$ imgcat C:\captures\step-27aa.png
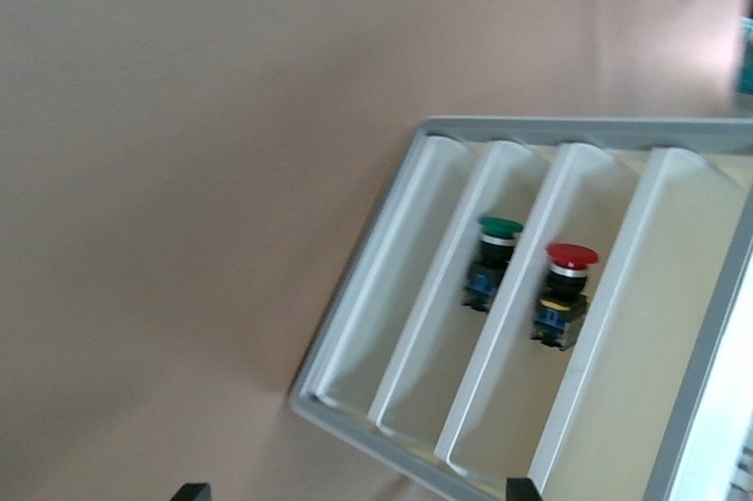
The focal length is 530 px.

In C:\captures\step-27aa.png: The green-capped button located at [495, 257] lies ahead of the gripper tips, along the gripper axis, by 28.0 centimetres.
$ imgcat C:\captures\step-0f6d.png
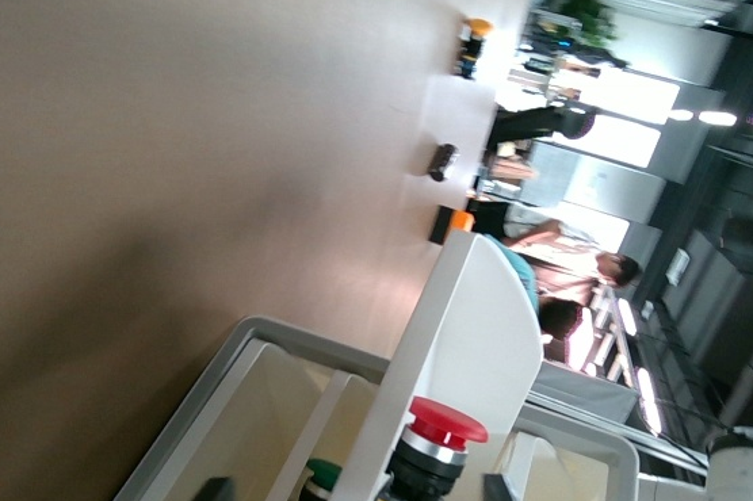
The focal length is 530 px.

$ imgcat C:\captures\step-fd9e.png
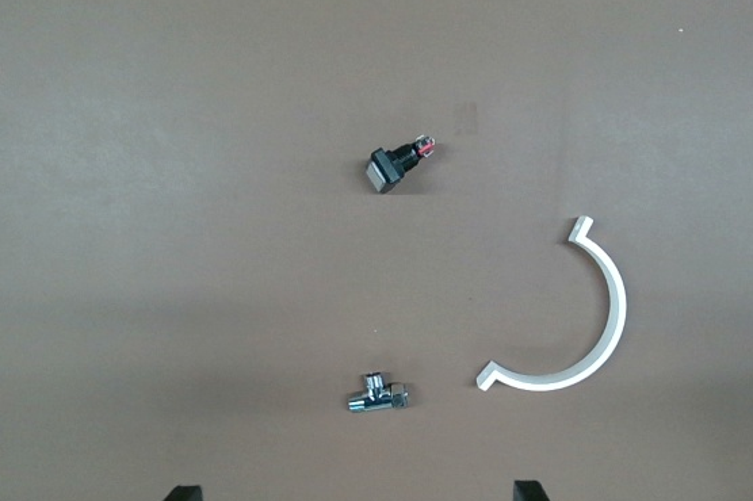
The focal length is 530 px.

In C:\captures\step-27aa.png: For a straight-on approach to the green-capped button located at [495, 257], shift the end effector 9.3 centimetres right and 7.0 centimetres up.
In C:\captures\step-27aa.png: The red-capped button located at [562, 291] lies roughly 28.1 centimetres from the fingertips.
